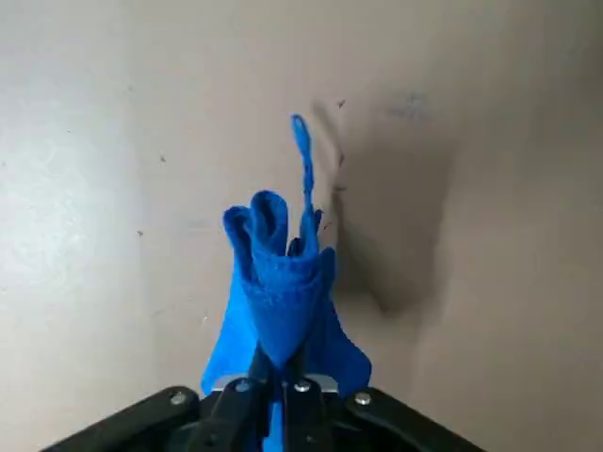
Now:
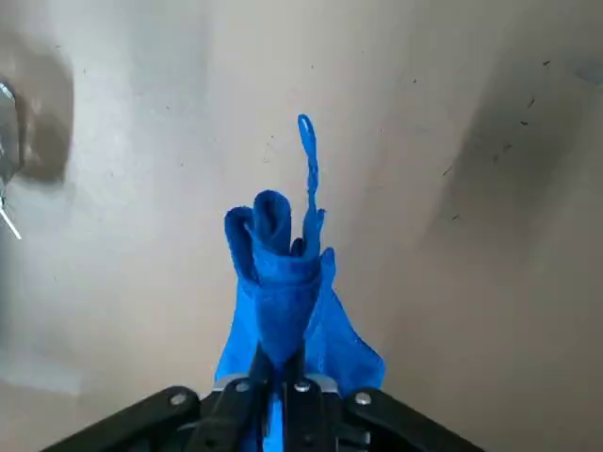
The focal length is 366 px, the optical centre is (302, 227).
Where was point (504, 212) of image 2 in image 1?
[353, 309]
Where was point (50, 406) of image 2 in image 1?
out of view
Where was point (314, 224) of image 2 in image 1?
moved
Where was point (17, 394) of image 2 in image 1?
out of view
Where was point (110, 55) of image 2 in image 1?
out of view
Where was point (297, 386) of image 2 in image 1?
on the gripper
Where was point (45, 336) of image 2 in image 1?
out of view
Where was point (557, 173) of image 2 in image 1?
[408, 247]
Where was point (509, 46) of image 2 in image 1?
[281, 88]
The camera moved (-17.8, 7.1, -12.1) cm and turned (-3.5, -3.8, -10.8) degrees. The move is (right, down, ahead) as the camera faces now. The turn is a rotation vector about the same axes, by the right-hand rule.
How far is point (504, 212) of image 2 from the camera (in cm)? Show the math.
In image 1: (353, 309)
Lens distortion: small
Corrected for the turn = (353, 309) rotated by (3.5, 3.8, 10.8) degrees = (363, 297)
Parallax in x = 363 - 504 = -141 px
Pixels from centre = 363 - 302 = 61 px
Depth = (focal length * move right - pixels from centre * move ahead) / parallax = (366 * (-17.8) - 61 * (-12.1)) / (-141) = (-6514.8 - (-738.1)) / (-141) = -5776.7 / (-141) = 41.0 cm
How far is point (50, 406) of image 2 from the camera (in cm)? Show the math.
In image 1: out of view, so can't triangulate
Depth by eye: about 58.0 cm
